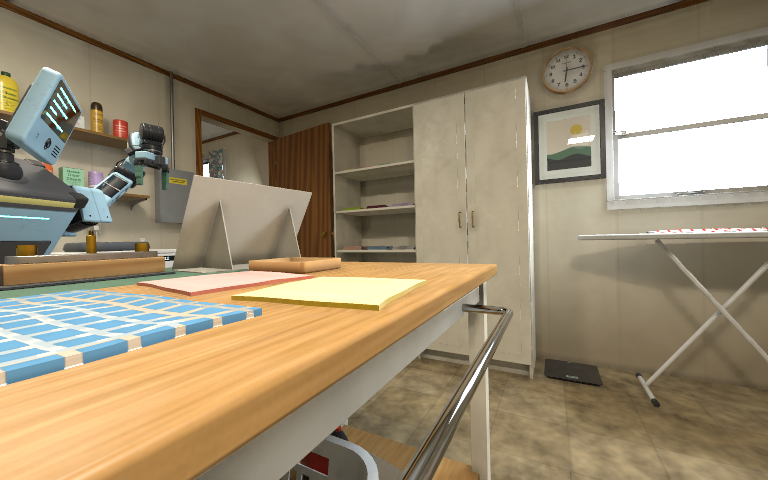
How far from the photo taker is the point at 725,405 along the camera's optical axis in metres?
1.565

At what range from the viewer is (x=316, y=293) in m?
0.436

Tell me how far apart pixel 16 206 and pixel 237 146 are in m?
3.207

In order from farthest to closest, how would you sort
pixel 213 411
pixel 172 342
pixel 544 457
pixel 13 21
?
pixel 13 21, pixel 544 457, pixel 172 342, pixel 213 411

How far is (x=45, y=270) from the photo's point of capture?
637 mm

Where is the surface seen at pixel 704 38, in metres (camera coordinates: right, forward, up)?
(1.874, 1.806, 1.178)

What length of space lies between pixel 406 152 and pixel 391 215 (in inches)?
22.46

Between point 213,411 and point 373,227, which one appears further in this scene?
point 373,227

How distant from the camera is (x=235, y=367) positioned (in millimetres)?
194

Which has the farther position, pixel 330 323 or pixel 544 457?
pixel 544 457

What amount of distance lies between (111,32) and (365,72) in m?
1.707

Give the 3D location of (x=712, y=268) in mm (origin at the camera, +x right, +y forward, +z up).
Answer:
(1915, 1801, -166)

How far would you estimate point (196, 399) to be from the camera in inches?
6.11

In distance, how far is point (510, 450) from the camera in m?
1.271

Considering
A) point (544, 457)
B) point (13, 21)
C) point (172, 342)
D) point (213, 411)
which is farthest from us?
point (13, 21)

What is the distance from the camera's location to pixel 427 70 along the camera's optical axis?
2.543 meters

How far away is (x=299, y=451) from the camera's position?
0.816ft

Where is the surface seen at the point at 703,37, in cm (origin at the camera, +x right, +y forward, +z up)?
(187.1, 180.8, 118.6)

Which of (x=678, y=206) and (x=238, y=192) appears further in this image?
(x=678, y=206)

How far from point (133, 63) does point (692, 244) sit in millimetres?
3930

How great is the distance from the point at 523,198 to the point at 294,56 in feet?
6.353

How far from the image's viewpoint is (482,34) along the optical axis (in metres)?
2.108

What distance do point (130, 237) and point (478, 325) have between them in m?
2.513
